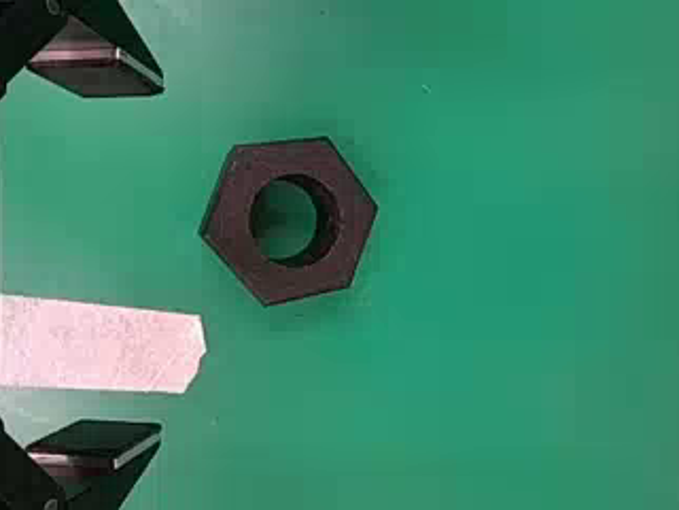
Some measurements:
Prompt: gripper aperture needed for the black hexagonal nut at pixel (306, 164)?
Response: 9 cm

